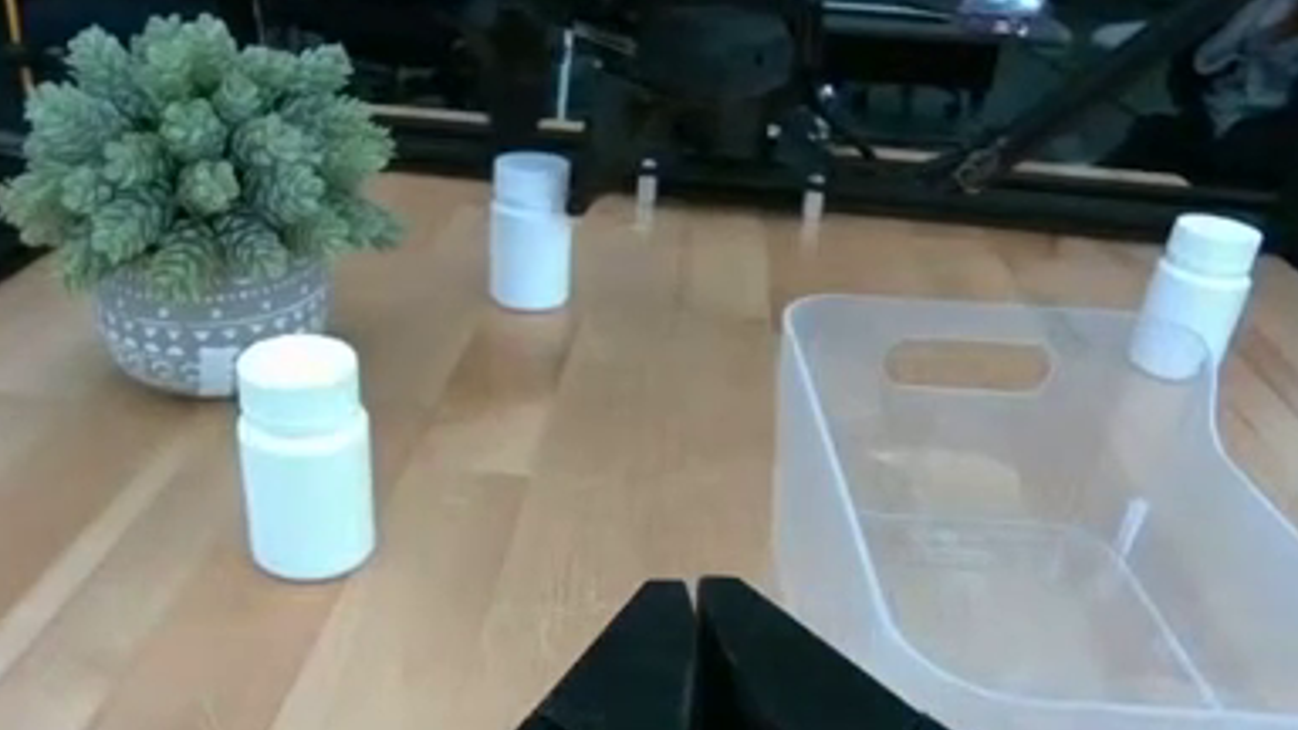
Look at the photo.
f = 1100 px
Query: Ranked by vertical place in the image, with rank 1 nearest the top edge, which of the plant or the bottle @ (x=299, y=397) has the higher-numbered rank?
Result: The bottle.
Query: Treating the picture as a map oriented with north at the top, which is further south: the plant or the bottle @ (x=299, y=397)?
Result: The bottle.
